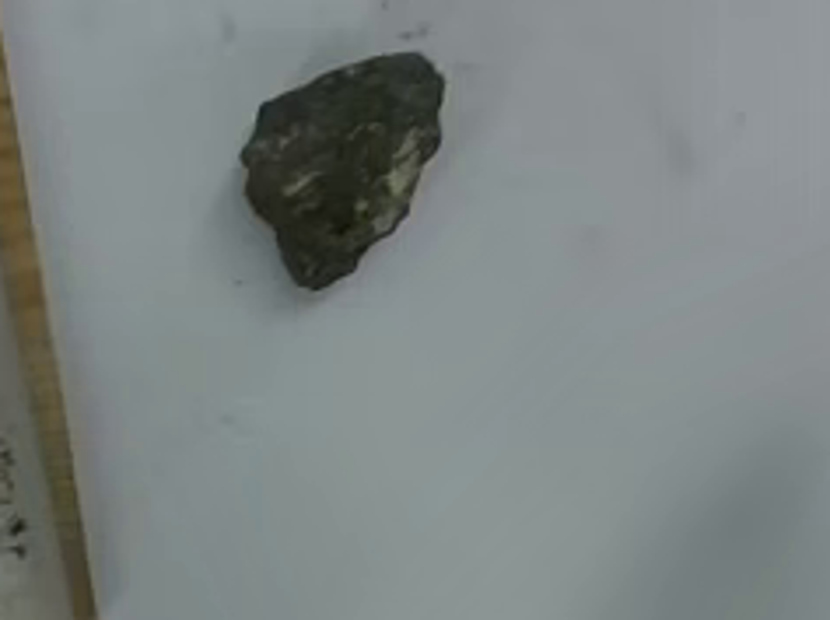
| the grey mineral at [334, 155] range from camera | 14.7 centimetres |
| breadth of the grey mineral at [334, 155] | 2.2 centimetres |
